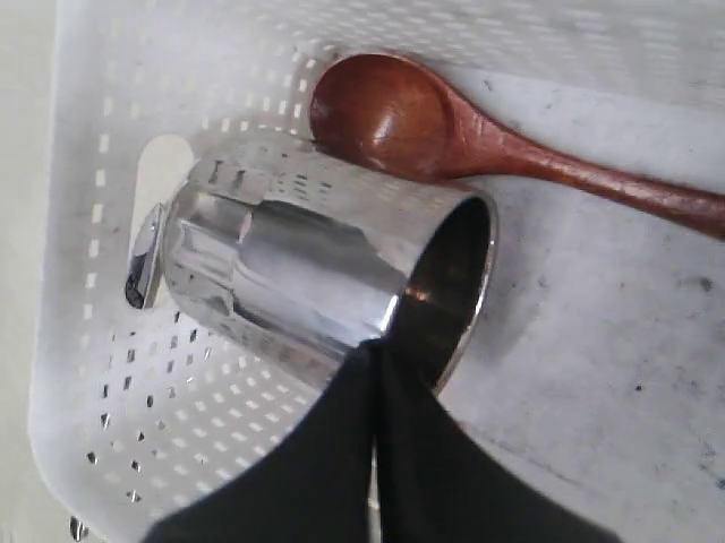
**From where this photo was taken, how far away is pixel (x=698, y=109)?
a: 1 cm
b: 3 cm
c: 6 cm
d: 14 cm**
d

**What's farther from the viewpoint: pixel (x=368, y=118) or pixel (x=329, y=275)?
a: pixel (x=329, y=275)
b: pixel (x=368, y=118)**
b

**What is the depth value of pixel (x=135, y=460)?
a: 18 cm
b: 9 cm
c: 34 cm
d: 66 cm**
a

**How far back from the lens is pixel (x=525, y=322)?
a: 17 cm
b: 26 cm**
a

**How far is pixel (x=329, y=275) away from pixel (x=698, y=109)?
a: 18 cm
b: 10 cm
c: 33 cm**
b

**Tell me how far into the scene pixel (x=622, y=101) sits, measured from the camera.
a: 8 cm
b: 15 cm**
b

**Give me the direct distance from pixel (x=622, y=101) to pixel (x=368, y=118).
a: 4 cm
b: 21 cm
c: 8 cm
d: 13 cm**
c

